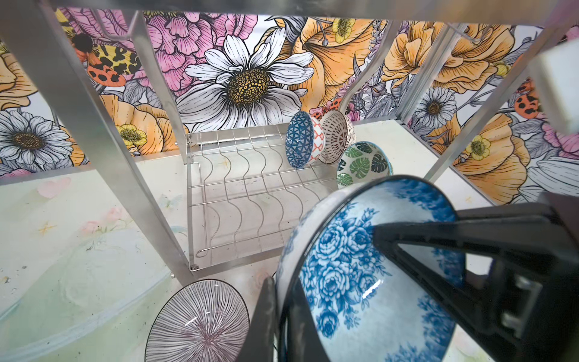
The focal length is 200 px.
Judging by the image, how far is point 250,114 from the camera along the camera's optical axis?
0.538m

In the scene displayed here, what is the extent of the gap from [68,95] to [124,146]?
40mm

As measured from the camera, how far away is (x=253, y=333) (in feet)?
0.206

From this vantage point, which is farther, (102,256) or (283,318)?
(102,256)

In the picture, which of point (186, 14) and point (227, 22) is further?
point (227, 22)

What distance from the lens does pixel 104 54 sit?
0.355 meters

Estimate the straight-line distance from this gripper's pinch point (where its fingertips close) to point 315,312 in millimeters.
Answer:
51

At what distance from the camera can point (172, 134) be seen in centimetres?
50.1

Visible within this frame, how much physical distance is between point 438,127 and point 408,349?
0.724 meters

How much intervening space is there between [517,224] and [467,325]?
54 millimetres

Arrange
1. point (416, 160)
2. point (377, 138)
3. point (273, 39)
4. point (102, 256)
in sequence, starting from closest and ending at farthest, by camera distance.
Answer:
point (102, 256) → point (273, 39) → point (416, 160) → point (377, 138)

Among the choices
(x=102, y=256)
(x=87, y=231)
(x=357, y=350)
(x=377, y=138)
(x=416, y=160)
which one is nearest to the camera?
(x=357, y=350)

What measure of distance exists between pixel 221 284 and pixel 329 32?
1.712ft

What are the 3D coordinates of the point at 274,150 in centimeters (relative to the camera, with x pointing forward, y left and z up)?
(52.0, 1.9, 5.8)

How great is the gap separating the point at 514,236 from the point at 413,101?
0.759 m

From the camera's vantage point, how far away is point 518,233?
3.47 inches

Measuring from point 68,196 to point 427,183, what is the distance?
0.572 m

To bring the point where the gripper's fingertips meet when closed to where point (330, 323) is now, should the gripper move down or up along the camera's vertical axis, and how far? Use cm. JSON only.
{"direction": "down", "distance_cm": 3.9}

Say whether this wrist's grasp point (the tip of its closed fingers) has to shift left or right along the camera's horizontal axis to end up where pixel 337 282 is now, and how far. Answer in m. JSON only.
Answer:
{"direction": "right", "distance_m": 0.039}

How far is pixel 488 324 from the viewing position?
0.324 feet

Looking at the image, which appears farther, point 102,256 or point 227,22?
point 227,22

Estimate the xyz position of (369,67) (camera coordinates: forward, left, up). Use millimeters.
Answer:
(393, -169, 193)

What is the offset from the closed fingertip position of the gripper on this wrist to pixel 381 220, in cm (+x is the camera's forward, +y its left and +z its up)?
(4.1, -6.7, 2.3)

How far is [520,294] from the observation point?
0.092 meters

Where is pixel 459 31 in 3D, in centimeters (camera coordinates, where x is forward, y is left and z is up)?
(55.0, -48.2, 36.2)

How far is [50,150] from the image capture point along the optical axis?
0.431 m

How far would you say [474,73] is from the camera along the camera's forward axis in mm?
547
